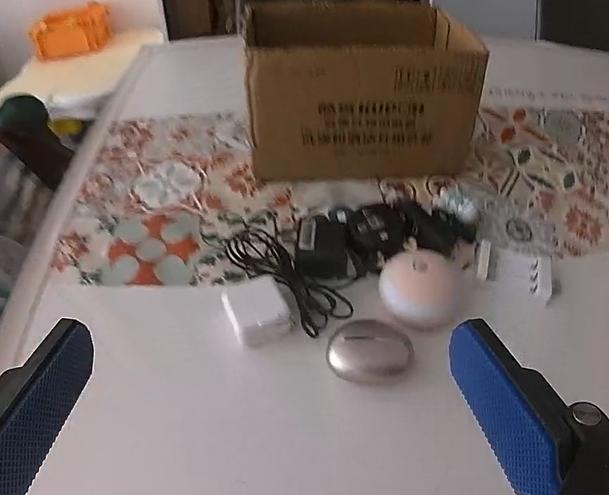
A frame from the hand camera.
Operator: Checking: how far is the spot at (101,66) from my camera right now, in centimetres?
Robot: The camera is 127.2 cm from the spot at (101,66).
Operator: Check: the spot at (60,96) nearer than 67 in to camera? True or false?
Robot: True.
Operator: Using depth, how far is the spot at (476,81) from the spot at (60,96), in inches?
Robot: Just about 48.9 in.
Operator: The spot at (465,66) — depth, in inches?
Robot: The depth is 13.9 in.
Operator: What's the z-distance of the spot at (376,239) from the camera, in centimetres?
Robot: The depth is 37.4 cm.
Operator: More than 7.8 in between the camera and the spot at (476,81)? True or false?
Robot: True.
